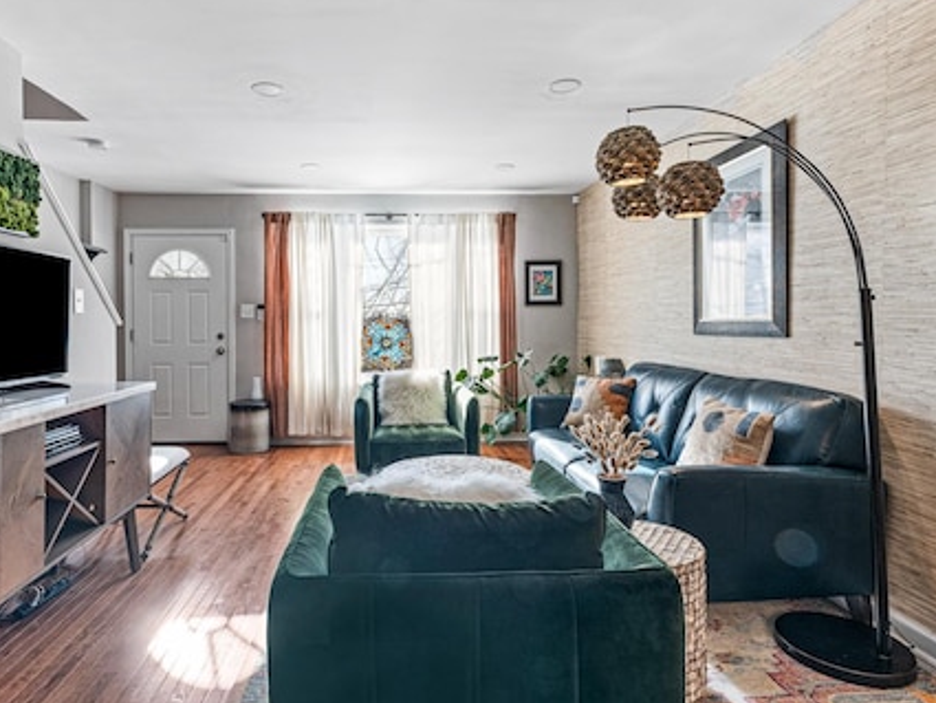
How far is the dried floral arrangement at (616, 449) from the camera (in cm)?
228.3
